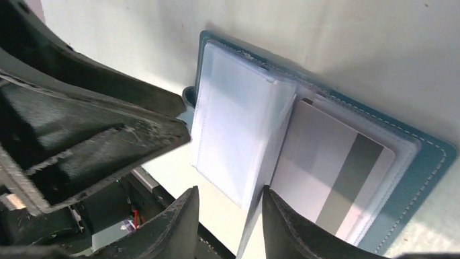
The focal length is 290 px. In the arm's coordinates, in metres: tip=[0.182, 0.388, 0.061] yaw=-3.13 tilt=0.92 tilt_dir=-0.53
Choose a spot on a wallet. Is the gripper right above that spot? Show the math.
Wallet: at (284, 136)
Spot straight below the gripper: (279, 170)
Offset right in the picture ~ 0.000 m
Offset up in the picture ~ 0.021 m
Picture right, in the arm's axes = (cos(yaw), sin(yaw)) = (cos(-3.13), sin(-3.13)) = (-1.000, -0.012)
Picture up, in the arm's axes = (-sin(yaw), cos(yaw)) = (0.012, -1.000)
Move = offset right * picture right + offset up * picture up = 0.000 * (-1.000, -0.012) + 0.021 * (0.012, -1.000) = (0.000, -0.021) m
Goal = tip + move = (0.182, 0.388) + (0.000, -0.021) = (0.182, 0.367) m
Distance to move = sqrt(0.000**2 + (-0.021)**2) = 0.021 m
Lined up (within 0.02 m)? 0.021 >= 0.02, so no
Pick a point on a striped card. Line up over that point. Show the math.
Striped card: at (334, 163)
Spot straight below the gripper: (279, 170)
Offset right in the picture ~ 0.032 m
Offset up in the picture ~ 0.017 m
Picture right, in the arm's axes = (cos(yaw), sin(yaw)) = (cos(-3.13), sin(-3.13)) = (-1.000, -0.012)
Picture up, in the arm's axes = (-sin(yaw), cos(yaw)) = (0.012, -1.000)
Move = offset right * picture right + offset up * picture up = 0.032 * (-1.000, -0.012) + 0.017 * (0.012, -1.000) = (-0.032, -0.017) m
Goal = tip + move = (0.182, 0.388) + (-0.032, -0.017) = (0.150, 0.371) m
Distance to move = sqrt((-0.032)**2 + (-0.017)**2) = 0.036 m
Lined up before moving (within 0.02 m)? 0.036 >= 0.02, so no
